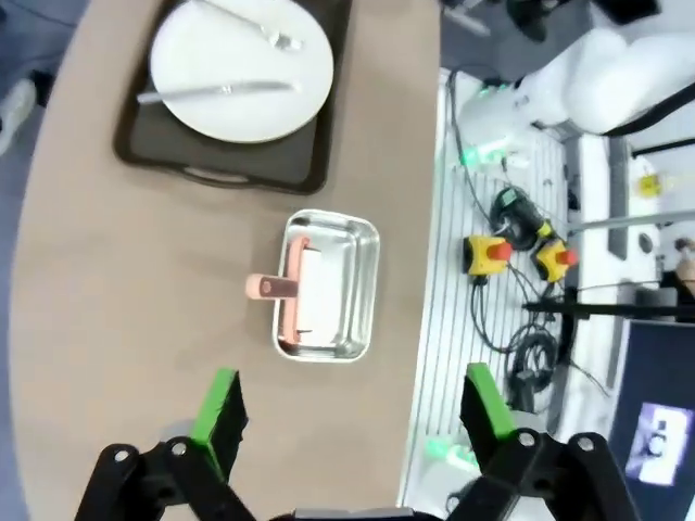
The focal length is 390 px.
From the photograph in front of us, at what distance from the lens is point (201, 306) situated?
478 millimetres

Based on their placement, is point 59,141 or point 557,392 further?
point 557,392

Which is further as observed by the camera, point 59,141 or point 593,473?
point 59,141

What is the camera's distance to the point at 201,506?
74 millimetres

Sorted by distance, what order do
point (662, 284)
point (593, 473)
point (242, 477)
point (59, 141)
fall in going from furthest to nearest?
point (662, 284) → point (242, 477) → point (59, 141) → point (593, 473)

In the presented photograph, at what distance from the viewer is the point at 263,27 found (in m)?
0.498

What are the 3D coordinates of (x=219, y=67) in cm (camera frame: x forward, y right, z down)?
(47.5, -17.3, -27.4)

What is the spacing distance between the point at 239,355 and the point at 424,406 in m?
0.444

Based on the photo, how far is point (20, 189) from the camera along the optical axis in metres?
0.992

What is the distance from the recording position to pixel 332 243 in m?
0.549

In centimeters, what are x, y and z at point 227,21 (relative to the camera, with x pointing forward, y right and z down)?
(47.6, -17.1, -35.6)

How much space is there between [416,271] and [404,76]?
329mm

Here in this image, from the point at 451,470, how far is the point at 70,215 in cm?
81.7

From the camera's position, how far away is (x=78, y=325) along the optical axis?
1.362 feet

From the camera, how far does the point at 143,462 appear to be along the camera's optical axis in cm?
8.8

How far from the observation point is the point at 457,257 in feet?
2.665

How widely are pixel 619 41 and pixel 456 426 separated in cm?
82.8

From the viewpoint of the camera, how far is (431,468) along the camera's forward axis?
758 mm

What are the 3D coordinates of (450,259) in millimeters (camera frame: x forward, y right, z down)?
(805, 218, -15)

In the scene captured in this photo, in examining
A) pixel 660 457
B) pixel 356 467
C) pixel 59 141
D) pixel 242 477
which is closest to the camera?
pixel 59 141

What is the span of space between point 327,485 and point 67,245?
0.498 m

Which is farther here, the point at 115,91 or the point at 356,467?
the point at 356,467

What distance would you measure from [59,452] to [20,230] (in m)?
0.299
